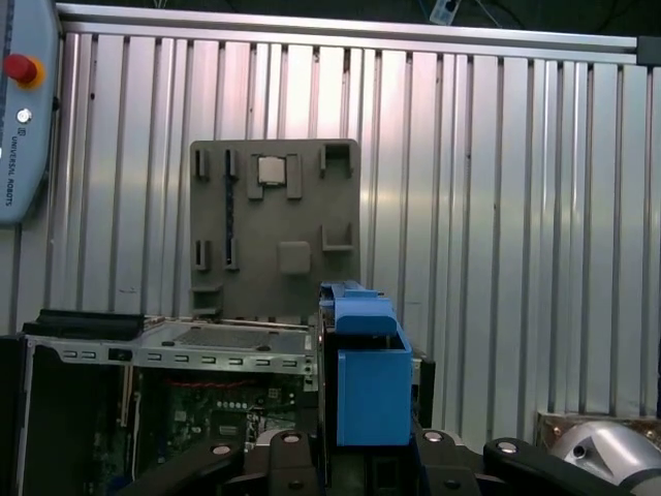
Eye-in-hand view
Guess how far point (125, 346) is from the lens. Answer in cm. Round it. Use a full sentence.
Relative to the camera, point (125, 346) sits at a depth of 33 centimetres.
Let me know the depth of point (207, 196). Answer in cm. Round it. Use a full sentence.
Looking through the camera, point (207, 196) is about 50 centimetres away.
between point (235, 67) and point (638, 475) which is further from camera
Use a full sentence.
In terms of distance to the camera, between point (235, 67) and point (638, 475) the larger belongs to point (235, 67).
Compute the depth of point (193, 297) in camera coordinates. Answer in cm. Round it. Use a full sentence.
Point (193, 297) has a depth from the camera of 47 centimetres.
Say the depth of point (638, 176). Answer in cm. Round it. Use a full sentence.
The camera is separated from point (638, 176) by 53 centimetres.
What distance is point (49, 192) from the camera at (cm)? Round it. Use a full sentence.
In this image, the depth of point (49, 192) is roughly 51 centimetres.
